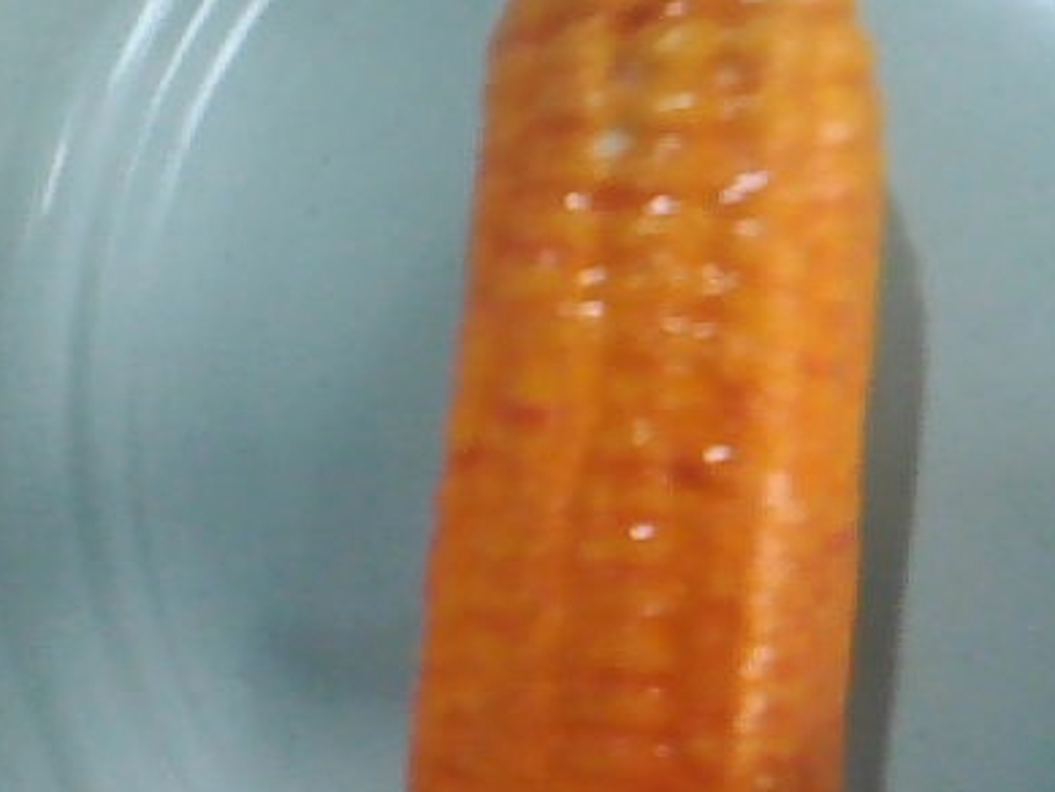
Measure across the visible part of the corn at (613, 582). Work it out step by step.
Real span ≈ 4.0 cm
Endpoints: (426, 573), (856, 595)
Span in the image = √((856 - 426)² + (595 - 573)²) = 431 px
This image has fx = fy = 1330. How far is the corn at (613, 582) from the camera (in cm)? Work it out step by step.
Depth = focal length · real span / span in the image = 1330 · 4.0 / 431 = 12.3 cm
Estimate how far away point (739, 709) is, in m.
0.115
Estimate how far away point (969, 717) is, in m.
0.145
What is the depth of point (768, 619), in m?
0.115
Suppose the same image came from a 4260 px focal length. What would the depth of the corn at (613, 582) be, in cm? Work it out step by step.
Depth = focal length · real span / span in the image = 4260 · 4.0 / 431 = 39.5 cm
